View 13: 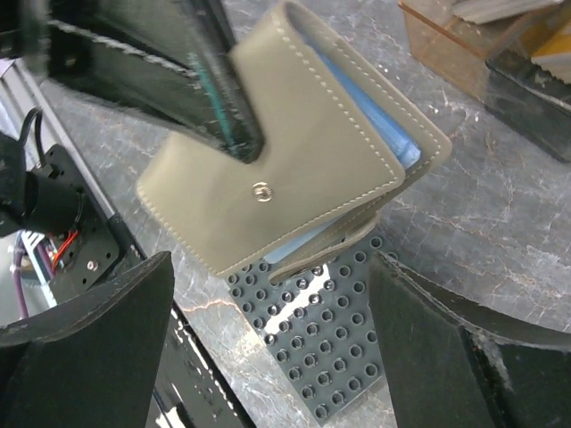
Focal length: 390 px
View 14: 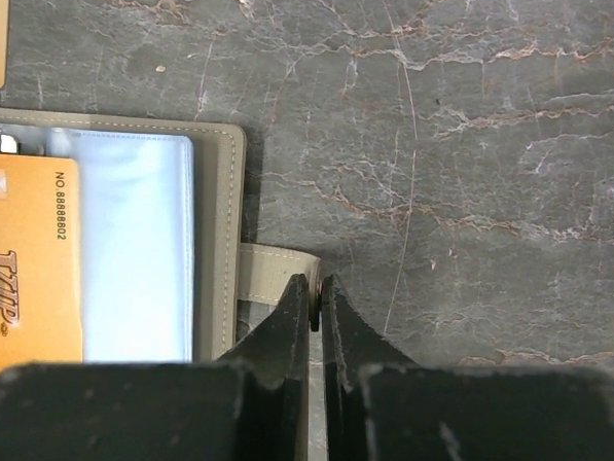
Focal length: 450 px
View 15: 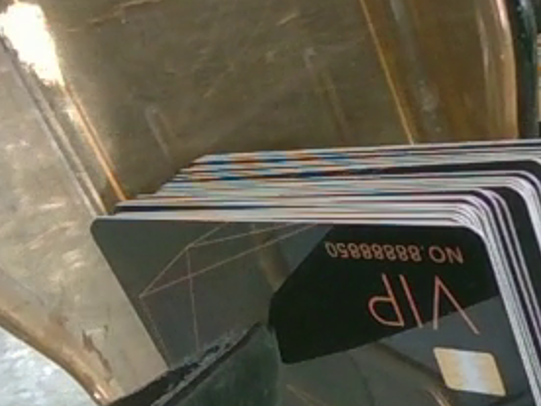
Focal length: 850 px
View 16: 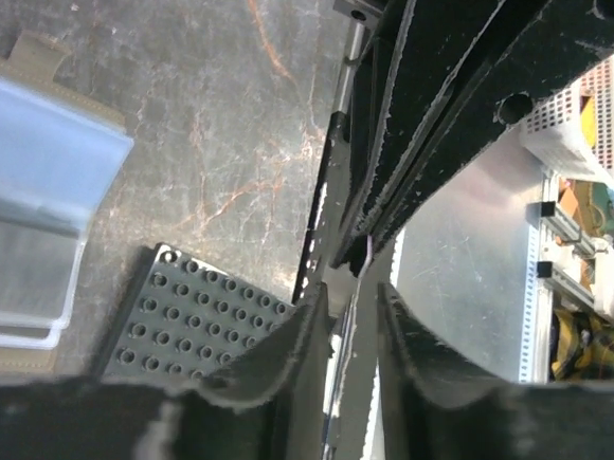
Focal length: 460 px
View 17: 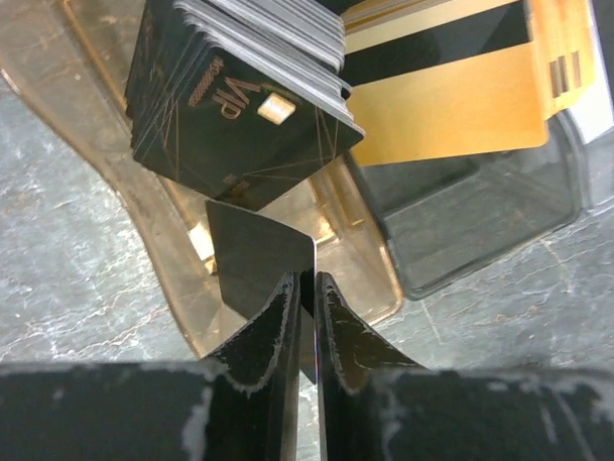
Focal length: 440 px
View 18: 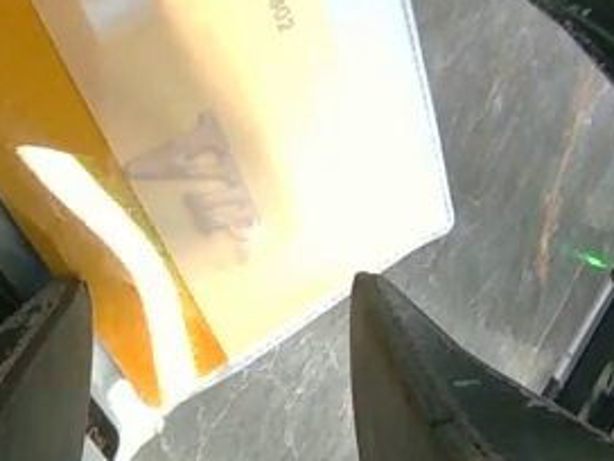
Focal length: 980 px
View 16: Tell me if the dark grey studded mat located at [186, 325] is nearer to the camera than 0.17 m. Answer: Nope
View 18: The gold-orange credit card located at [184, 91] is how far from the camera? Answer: 0.137 m
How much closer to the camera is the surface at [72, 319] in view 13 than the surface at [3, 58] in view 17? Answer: 0.086 m
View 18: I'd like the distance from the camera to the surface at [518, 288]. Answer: 0.321 m
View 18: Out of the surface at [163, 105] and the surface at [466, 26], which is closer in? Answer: The surface at [163, 105]
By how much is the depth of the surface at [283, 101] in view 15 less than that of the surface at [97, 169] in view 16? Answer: 0.088 m
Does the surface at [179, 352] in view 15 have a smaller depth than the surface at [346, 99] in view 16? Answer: Yep
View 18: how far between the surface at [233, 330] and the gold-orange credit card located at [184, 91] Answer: 0.048 m
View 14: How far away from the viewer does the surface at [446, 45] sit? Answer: 0.150 m
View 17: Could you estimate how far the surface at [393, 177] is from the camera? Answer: 0.221 m
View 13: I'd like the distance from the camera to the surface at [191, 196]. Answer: 0.167 m
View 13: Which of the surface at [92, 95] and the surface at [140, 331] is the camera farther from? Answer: The surface at [92, 95]
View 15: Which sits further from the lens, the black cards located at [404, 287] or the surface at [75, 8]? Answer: The surface at [75, 8]
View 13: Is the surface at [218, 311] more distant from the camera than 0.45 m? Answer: Nope
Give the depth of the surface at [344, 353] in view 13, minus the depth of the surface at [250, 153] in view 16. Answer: -0.095 m
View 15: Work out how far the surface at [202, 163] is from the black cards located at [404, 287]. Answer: 0.063 m
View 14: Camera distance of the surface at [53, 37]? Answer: 0.167 m
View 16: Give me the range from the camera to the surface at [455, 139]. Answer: 0.122 m
